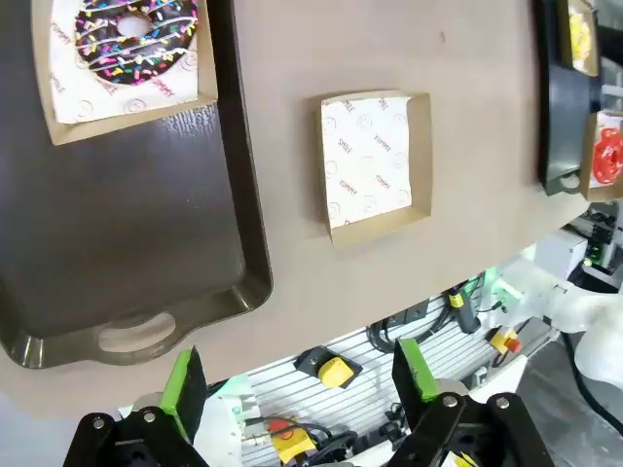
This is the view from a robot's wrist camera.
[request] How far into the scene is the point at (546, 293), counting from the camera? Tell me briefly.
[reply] Its depth is about 27.8 inches.
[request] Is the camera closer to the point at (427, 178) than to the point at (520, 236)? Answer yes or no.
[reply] Yes.
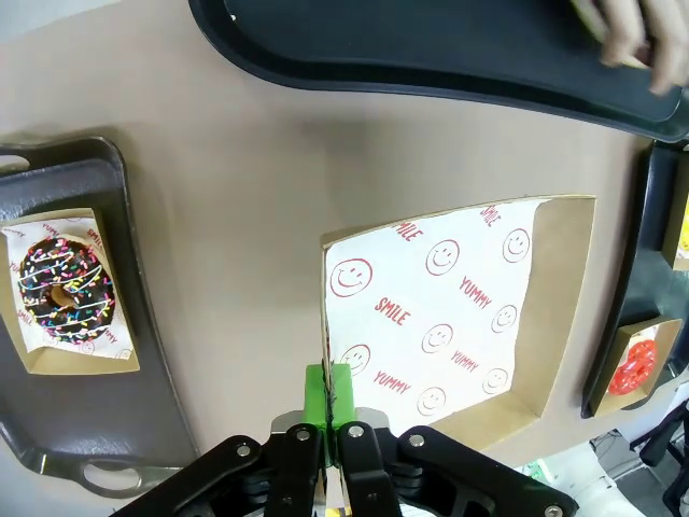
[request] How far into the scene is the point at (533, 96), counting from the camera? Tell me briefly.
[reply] Its depth is about 10.9 inches.
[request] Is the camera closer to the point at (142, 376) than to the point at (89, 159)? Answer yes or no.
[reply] No.
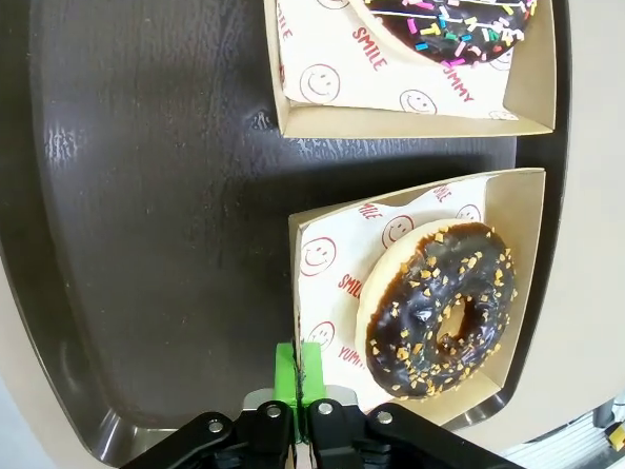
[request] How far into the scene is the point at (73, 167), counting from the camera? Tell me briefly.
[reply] Its depth is about 6.1 inches.
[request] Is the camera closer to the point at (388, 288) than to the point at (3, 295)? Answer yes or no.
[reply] Yes.
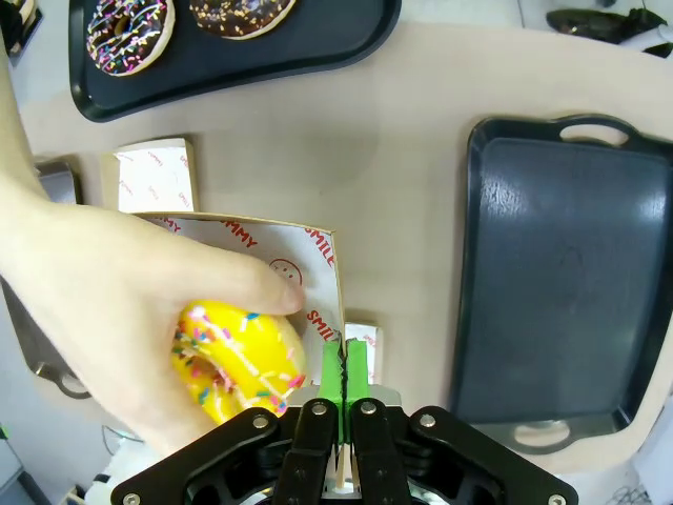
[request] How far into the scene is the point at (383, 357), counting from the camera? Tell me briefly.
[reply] Its depth is about 17.2 inches.
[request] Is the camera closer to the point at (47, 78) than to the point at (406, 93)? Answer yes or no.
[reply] No.
